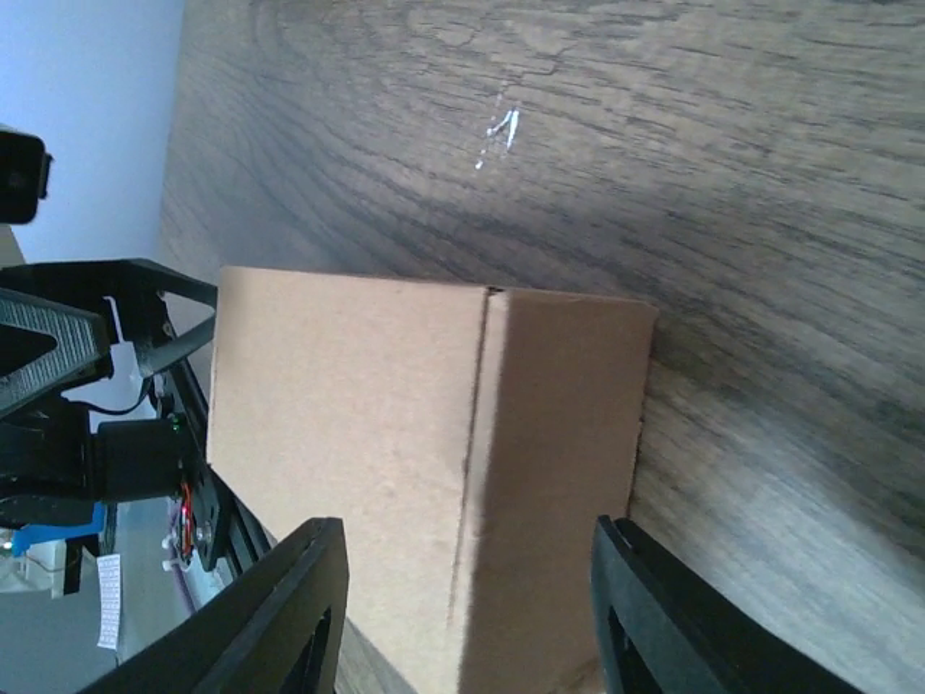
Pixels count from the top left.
the 3d offset from hand to the box near (457, 420) in hand frame
Report lengths in centimeters. Use a full sentence. Answer: For the jaws to reach the box near (457, 420), they need to travel 0.2 cm left, 1.1 cm up and 2.4 cm forward.
